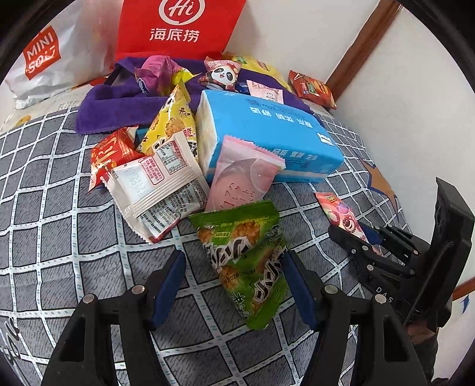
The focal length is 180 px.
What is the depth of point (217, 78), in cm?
24.5
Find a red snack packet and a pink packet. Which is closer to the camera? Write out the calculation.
Red snack packet: at (307, 87), depth ≈ 43.8 cm
Pink packet: at (246, 168), depth ≈ 12.8 cm
Depths: 12.8 < 43.8
Answer: pink packet
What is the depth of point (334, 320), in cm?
5.2
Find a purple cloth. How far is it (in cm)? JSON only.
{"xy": [107, 109], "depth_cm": 13.4}
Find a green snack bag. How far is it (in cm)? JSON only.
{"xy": [241, 239], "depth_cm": 10.3}
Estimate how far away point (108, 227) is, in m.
0.112
